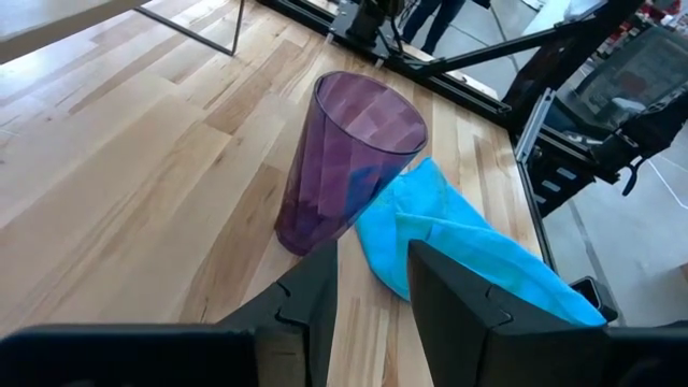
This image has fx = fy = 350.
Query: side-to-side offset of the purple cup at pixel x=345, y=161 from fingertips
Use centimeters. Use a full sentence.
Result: In the left-right direction, the purple cup at pixel x=345, y=161 is displaced from the claw by 1.1 cm to the left.
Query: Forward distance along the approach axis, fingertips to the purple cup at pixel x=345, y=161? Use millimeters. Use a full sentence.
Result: Along the tool axis, the purple cup at pixel x=345, y=161 sits beyond the tool tip by 137 mm.
